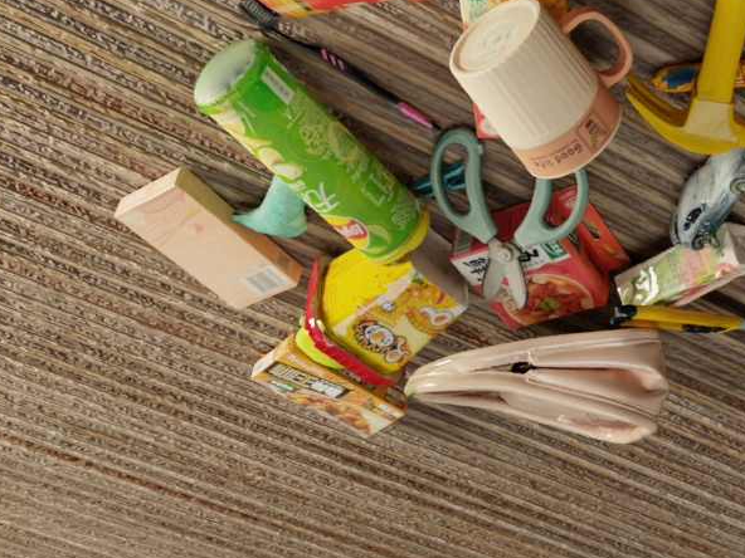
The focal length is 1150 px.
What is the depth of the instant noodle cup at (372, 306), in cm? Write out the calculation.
Edge pixels: (305, 306), (466, 306)
Real size across the line of sight ≈ 14.7 cm
Size in pixels = 466 − 305 = 161 px
Depth = focal length × real size ÷ size in pixels = 1150 × 14.7 ÷ 161 = 105.0 cm
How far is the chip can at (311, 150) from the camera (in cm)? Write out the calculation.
Edge pixels: (211, 58), (416, 245)
Real size across the line of sight ≈ 22.7 cm
Size in pixels = √((416 − 211)² + (245 − 58)²) = 277 px
Depth = focal length × real size ÷ size in pixels = 1150 × 22.7 ÷ 277 = 94.2 cm
